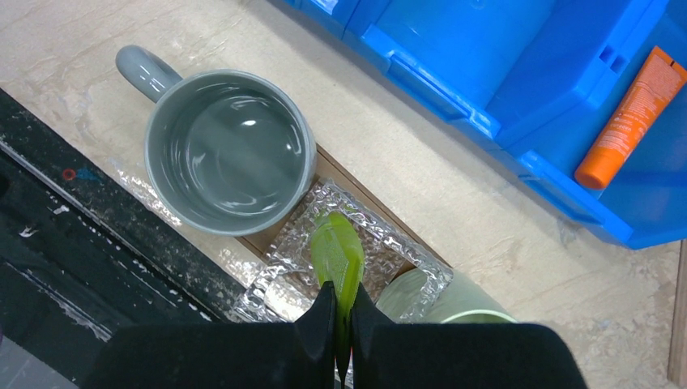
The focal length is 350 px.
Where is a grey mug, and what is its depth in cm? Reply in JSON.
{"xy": [232, 151], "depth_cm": 26.6}
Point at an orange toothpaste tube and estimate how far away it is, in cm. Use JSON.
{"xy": [662, 77], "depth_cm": 33.2}
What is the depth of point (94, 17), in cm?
27.6
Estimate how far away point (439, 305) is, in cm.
22.2
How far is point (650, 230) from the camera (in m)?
0.285
